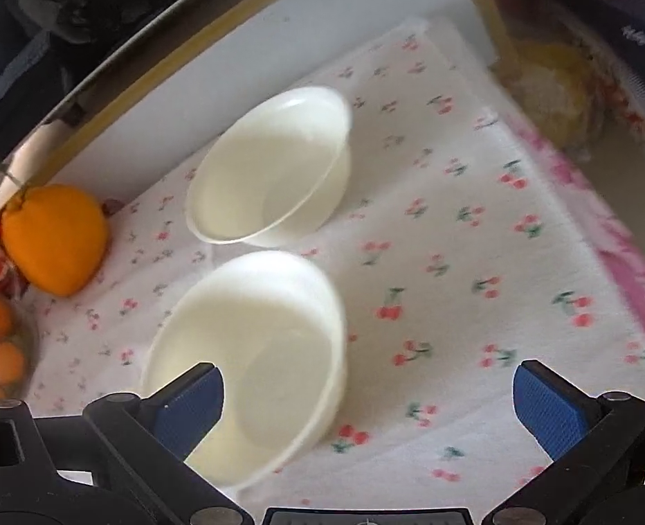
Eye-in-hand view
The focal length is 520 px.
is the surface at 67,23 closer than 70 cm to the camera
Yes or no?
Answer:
Yes
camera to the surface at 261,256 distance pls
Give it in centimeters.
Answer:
24.8 cm
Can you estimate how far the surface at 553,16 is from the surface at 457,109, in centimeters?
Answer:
39.9 cm
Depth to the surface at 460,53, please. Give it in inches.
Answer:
12.7 in
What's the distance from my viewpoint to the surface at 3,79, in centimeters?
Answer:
32.6 cm
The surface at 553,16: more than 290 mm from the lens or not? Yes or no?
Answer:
Yes
